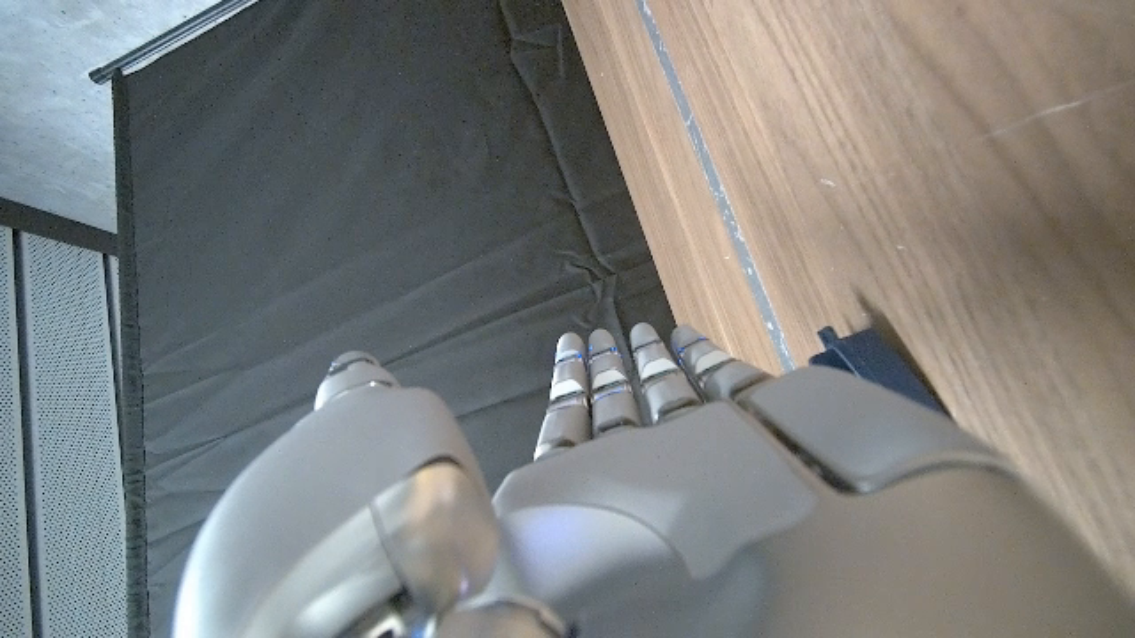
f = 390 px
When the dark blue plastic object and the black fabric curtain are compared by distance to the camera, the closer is the dark blue plastic object.
